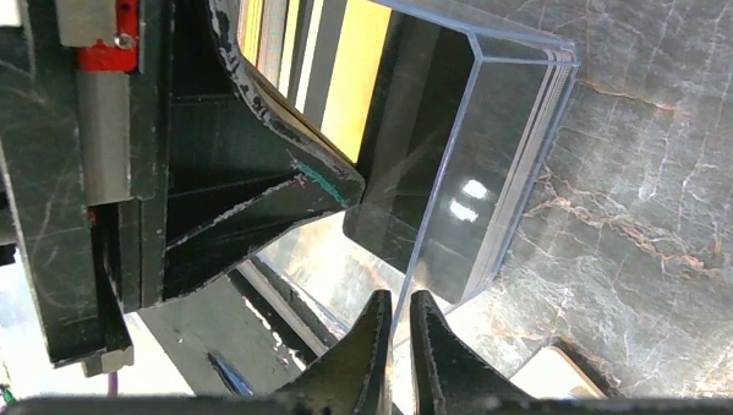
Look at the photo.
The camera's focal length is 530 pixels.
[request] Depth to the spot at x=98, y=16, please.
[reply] 7.3 centimeters
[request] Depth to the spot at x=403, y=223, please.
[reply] 20.0 centimeters
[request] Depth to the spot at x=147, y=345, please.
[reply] 42.2 centimeters
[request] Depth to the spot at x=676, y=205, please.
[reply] 14.7 centimeters
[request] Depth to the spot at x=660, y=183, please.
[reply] 14.9 centimeters
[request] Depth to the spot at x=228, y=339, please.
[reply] 33.4 centimeters
